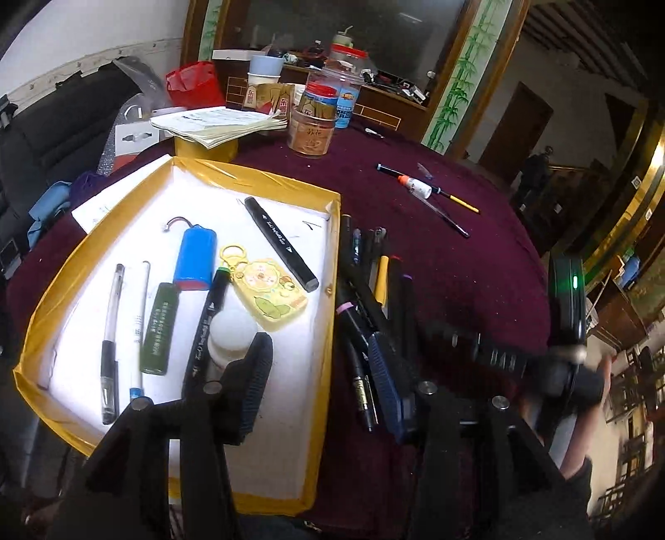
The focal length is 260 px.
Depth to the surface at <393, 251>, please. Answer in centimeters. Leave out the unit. 32.5
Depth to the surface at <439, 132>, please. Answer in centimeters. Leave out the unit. 121.4
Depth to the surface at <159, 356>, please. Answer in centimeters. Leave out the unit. 15.2
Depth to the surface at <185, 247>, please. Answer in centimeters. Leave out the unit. 21.6
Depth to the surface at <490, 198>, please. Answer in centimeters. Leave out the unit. 63.1
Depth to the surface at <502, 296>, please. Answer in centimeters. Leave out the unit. 33.5
